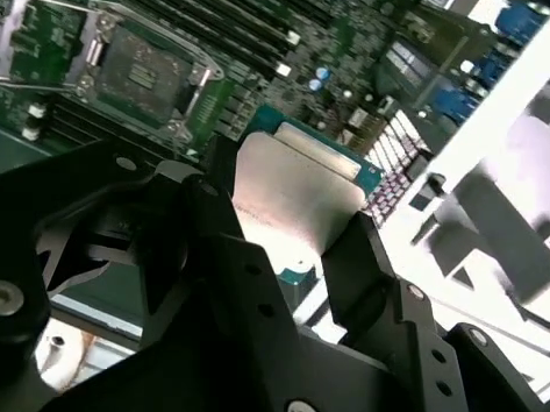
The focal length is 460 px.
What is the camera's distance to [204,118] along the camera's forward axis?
356mm

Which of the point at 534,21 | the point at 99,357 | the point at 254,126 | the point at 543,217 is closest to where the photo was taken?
the point at 254,126

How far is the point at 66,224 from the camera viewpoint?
3.46 inches

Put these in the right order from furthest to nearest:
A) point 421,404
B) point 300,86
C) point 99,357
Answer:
point 99,357 > point 300,86 > point 421,404

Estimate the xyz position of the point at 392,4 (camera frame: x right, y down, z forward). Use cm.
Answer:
(7.8, -13.5, 31.6)

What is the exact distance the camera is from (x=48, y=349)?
45.6cm

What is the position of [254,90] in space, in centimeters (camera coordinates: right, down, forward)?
(-1.6, -8.6, 34.6)

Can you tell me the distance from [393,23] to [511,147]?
145mm

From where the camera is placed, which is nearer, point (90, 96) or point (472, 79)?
point (472, 79)

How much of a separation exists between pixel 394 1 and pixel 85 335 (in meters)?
0.420

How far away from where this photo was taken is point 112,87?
34.2cm

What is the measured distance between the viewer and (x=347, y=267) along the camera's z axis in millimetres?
148

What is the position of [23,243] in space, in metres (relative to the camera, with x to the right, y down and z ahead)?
(-0.041, 0.006, 0.073)

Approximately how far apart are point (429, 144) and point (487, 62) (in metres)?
0.046

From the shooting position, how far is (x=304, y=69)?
33.8cm

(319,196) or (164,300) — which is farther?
(319,196)

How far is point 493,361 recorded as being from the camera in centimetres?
10.5

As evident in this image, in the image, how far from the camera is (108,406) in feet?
0.196

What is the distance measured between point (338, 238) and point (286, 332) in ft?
0.276

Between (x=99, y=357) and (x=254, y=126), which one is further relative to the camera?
(x=99, y=357)

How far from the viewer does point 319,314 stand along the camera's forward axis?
10.79 inches

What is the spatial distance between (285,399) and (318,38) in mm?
302

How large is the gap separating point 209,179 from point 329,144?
45mm
